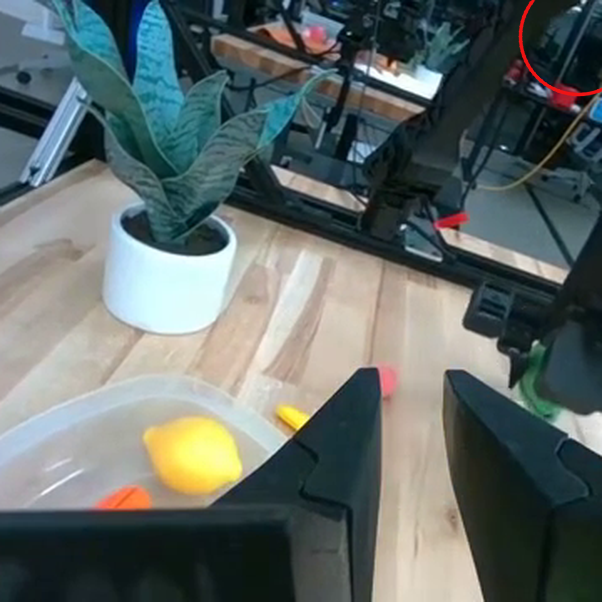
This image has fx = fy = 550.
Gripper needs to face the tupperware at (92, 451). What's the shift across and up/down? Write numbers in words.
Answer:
left: seventeen centimetres; down: thirteen centimetres
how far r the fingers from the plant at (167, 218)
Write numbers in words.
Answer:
thirty-five centimetres
